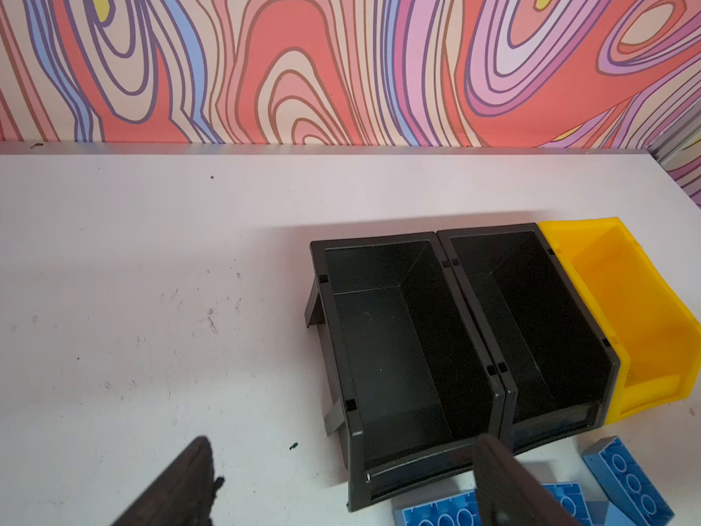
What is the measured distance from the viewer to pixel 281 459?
26.9cm

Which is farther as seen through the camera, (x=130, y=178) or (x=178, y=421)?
(x=130, y=178)

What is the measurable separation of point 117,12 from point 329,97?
23.2cm

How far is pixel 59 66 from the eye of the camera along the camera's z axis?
1.116ft

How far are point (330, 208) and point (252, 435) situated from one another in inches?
9.59

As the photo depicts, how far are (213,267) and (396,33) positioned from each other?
1.081 feet

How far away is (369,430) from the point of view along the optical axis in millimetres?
292

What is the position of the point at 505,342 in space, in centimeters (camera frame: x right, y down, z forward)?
(16.4, 7.9, 36.7)

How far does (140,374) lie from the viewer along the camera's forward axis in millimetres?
276

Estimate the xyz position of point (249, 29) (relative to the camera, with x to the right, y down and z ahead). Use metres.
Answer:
(-0.108, -0.233, 0.363)

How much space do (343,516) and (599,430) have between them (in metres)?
0.27

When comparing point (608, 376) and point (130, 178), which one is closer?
point (608, 376)

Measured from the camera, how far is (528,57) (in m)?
0.48

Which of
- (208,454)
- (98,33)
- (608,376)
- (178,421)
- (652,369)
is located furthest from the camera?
(652,369)

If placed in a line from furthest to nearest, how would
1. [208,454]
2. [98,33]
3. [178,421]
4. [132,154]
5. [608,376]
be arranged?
[132,154], [98,33], [608,376], [178,421], [208,454]

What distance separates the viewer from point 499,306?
1.274 ft

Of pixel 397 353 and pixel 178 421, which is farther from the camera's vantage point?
pixel 397 353

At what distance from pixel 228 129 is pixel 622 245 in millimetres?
484

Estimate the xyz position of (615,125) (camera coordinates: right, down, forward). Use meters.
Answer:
(0.485, -0.235, 0.637)

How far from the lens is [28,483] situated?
8.98 inches

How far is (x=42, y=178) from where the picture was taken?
347 millimetres

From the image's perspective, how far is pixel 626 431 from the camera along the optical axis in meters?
0.35

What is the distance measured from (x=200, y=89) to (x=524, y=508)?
1.484 feet
